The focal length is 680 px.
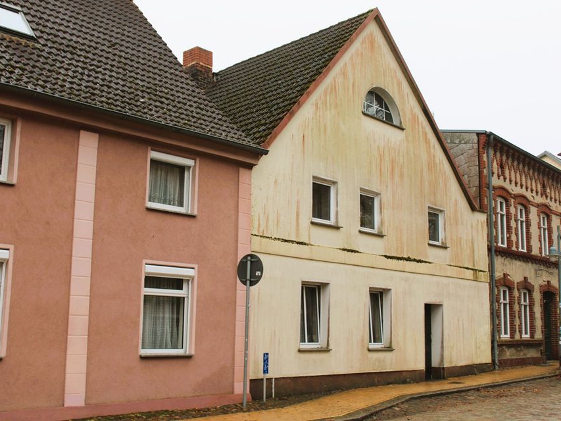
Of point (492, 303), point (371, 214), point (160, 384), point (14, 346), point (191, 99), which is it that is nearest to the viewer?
point (14, 346)

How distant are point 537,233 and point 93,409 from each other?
21027 mm

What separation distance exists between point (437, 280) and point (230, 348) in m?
8.60

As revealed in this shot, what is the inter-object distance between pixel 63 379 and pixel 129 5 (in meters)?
10.1

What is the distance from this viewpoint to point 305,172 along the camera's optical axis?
16.3 m

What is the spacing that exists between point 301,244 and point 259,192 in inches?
68.5

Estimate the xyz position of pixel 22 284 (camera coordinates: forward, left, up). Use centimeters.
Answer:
(1092, 414, -119)

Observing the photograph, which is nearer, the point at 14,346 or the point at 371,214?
the point at 14,346

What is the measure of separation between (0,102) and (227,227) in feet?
17.0

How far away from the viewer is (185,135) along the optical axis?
13478mm

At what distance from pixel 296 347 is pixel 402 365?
14.6ft

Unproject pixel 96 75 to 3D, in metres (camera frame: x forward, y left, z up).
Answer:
(13.25, 3.58, 2.63)

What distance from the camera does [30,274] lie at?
36.3ft

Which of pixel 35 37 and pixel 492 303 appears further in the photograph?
pixel 492 303

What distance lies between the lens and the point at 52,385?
36.4 feet

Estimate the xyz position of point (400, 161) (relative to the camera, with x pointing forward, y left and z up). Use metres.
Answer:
(19.47, -3.41, 1.39)

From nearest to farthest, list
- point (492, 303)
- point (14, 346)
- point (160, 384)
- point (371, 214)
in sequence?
1. point (14, 346)
2. point (160, 384)
3. point (371, 214)
4. point (492, 303)

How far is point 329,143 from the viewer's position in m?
17.1

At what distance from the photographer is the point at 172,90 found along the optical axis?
14.9m

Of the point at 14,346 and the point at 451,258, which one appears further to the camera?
the point at 451,258

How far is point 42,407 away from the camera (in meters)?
10.9

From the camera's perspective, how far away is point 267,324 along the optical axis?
14.8 meters

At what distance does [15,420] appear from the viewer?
34.3ft
